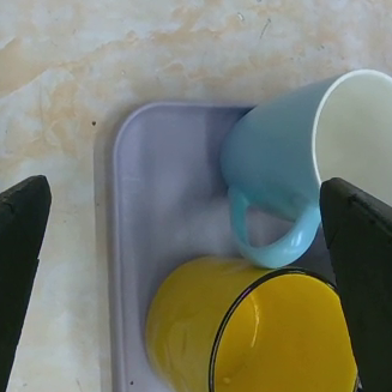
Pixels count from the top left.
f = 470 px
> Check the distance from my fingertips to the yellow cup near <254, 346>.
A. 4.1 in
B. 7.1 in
B. 7.1 in
